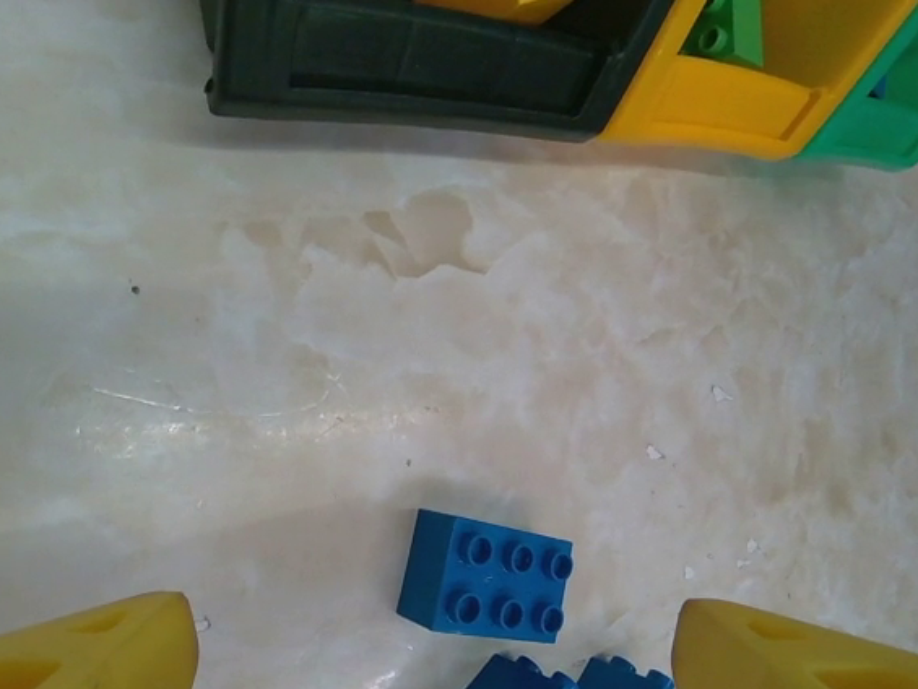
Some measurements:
The span of the blue lego near (478, 577) from edge to edge is 31 mm.
The estimate for the length of the blue lego near (478, 577) is 50 mm.
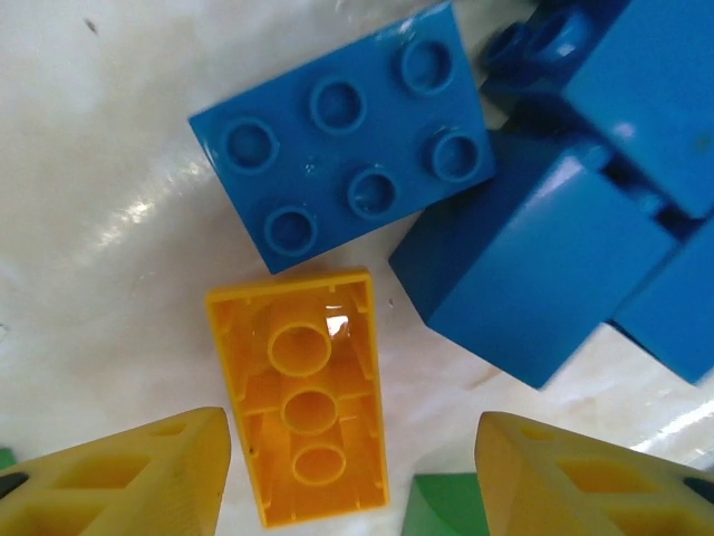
The span of the blue brick near (368, 134) from edge to edge is 30 mm.
The estimate for the length of the blue brick near (368, 134) is 46 mm.
